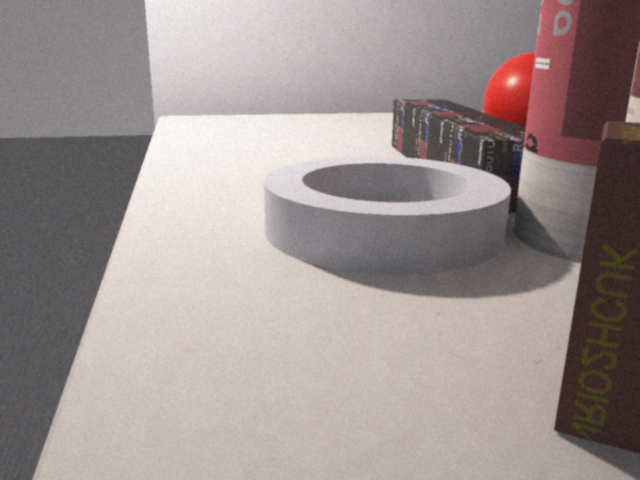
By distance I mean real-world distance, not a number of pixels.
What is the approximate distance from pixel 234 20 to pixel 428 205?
54.8cm

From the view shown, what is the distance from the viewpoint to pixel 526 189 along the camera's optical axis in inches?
10.36

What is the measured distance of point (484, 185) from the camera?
0.27 meters

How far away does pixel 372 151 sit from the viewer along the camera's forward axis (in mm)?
470

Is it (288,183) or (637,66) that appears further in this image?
(288,183)

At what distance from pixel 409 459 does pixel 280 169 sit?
0.612 ft

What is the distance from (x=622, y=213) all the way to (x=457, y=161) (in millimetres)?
221

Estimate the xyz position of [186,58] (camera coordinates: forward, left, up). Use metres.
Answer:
(0.709, 0.157, 0.213)

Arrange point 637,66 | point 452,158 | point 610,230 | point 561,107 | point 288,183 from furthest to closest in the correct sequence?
point 452,158
point 288,183
point 561,107
point 637,66
point 610,230

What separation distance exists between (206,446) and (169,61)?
0.64 meters

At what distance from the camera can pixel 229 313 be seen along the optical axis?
19.8 cm

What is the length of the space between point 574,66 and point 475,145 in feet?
0.28

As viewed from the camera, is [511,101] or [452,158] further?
[511,101]

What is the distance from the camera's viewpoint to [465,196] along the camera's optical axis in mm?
250

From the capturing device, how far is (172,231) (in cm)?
27.8

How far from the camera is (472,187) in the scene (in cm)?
26.4

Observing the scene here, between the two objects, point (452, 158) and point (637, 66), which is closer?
point (637, 66)

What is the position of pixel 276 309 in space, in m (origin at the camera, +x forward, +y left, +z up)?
(0.201, 0.015, -0.023)

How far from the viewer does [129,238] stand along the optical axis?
10.55 inches

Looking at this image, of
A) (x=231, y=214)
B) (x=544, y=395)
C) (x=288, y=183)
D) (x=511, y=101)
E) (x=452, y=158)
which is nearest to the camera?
(x=544, y=395)

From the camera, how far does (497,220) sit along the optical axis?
0.805ft

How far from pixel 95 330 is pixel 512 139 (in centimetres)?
21.7

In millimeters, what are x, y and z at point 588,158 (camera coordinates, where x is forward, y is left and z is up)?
(233, -104, 31)
